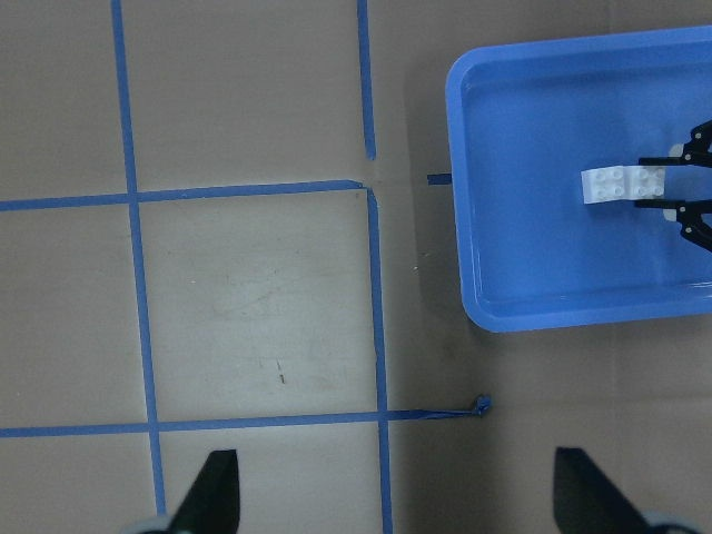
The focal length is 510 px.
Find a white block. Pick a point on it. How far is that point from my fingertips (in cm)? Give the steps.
Where the fingertips would meet: pixel (398, 453), depth ≈ 16.0 cm
White block: pixel (621, 183), depth ≈ 48.9 cm
Ahead = object depth - fingertip depth = 48.9 - 16.0 = 32.9 cm
Right of the fingertips ≈ 23.6 cm
Down from the fingertips ≈ -13.8 cm
Straight-line distance = √(ahead² + right² + down²) = √(32.9² + 23.6² + (-13.8)²) = 42.8 cm
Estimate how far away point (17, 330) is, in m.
0.538
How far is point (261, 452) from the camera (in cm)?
54.4
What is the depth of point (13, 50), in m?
0.513
